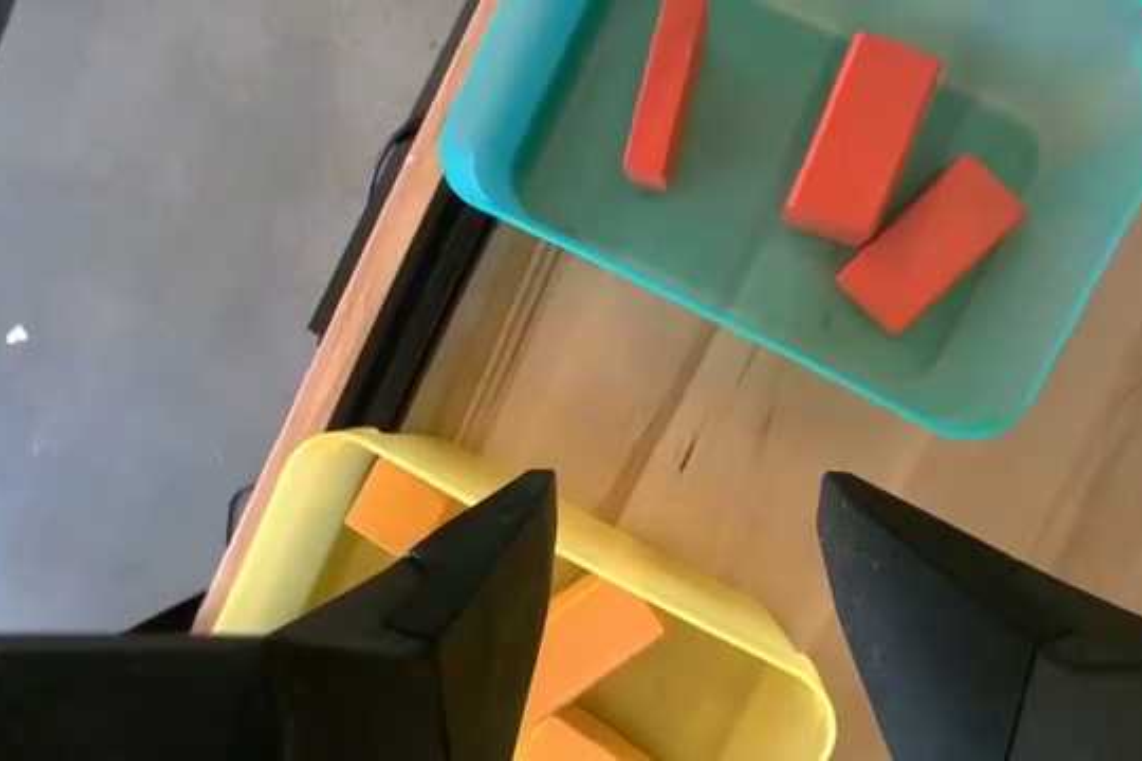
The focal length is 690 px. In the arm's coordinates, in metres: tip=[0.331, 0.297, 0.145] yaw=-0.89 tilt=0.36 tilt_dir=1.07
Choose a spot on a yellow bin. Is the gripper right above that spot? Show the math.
Yellow bin: at (720, 696)
Spot straight below the gripper: (723, 431)
Gap right in the picture ≈ -0.001 m
Gap up in the picture ≈ -0.103 m
Picture right, in the arm's axes = (cos(yaw), sin(yaw)) = (cos(-0.89), sin(-0.89)) = (0.629, -0.777)
Picture up, in the arm's axes = (-sin(yaw), cos(yaw)) = (0.777, 0.629)
Move = gap right × picture right + gap up × picture up = -0.001 × (0.629, -0.777) + (-0.103) × (0.777, 0.629) = (-0.081, -0.064) m
Target = tip + move = (0.331, 0.297) + (-0.081, -0.064) = (0.250, 0.233) m
Distance to move = √((-0.081)² + (-0.064)²) = 0.103 m
Lined up (within 0.02 m)? 0.103 ≥ 0.02, so no
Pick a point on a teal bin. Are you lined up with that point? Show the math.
Teal bin: at (1071, 91)
Spot straight below the gripper: (723, 431)
Gap right in the picture ≈ 0.118 m
Gap up in the picture ≈ 0.118 m
Picture right, in the arm's axes = (cos(yaw), sin(yaw)) = (cos(-0.89), sin(-0.89)) = (0.629, -0.777)
Picture up, in the arm's axes = (-sin(yaw), cos(yaw)) = (0.777, 0.629)
Move = gap right × picture right + gap up × picture up = 0.118 × (0.629, -0.777) + 0.118 × (0.777, 0.629) = (0.166, -0.017) m
Target = tip + move = (0.331, 0.297) + (0.166, -0.017) = (0.497, 0.280) m
Distance to move = √(0.166² + (-0.017)²) = 0.167 m
Lined up (within 0.02 m)? 0.167 ≥ 0.02, so no
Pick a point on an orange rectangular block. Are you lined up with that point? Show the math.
Orange rectangular block: at (648, 159)
Spot straight below the gripper: (723, 431)
Gap right in the picture ≈ -0.024 m
Gap up in the picture ≈ 0.094 m
Picture right, in the arm's axes = (cos(yaw), sin(yaw)) = (cos(-0.89), sin(-0.89)) = (0.629, -0.777)
Picture up, in the arm's axes = (-sin(yaw), cos(yaw)) = (0.777, 0.629)
Move = gap right × picture right + gap up × picture up = -0.024 × (0.629, -0.777) + 0.094 × (0.777, 0.629) = (0.058, 0.078) m
Target = tip + move = (0.331, 0.297) + (0.058, 0.078) = (0.389, 0.375) m
Distance to move = √(0.058² + 0.078²) = 0.097 m
Lined up (within 0.02 m)? 0.097 ≥ 0.02, so no
